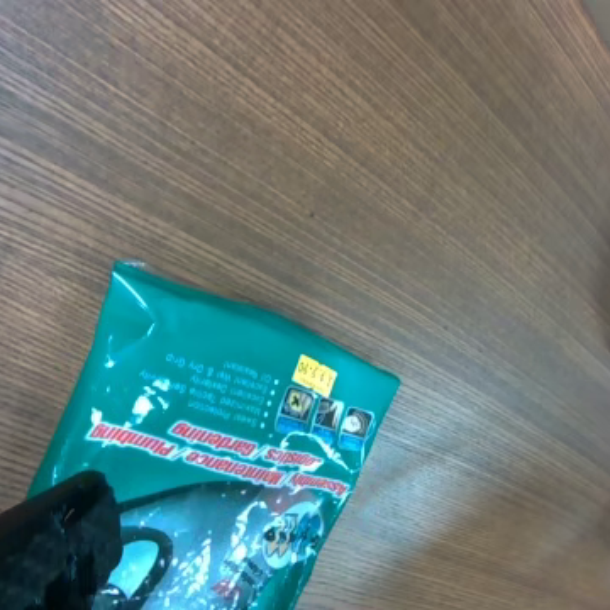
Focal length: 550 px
### Tell me whether the green packet @ column 227, row 409 is left or right of the end effector. Reply in plain English.
Left!

### How far must you still advance to be level with the green packet @ column 227, row 409? Reply in plain English.
10.8 centimeters along the approach axis.

